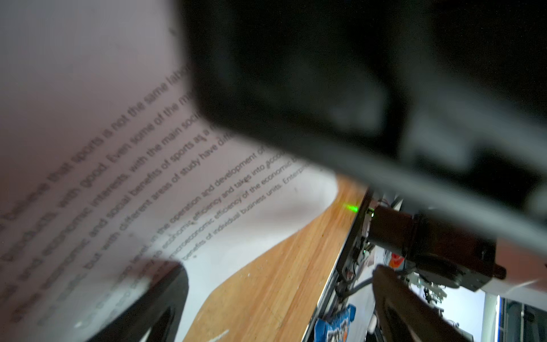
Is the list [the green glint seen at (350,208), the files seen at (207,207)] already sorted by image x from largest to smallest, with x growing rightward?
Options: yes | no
yes
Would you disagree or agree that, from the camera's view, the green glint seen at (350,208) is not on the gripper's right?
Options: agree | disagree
disagree
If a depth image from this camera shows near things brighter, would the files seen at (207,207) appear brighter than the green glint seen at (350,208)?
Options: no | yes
yes
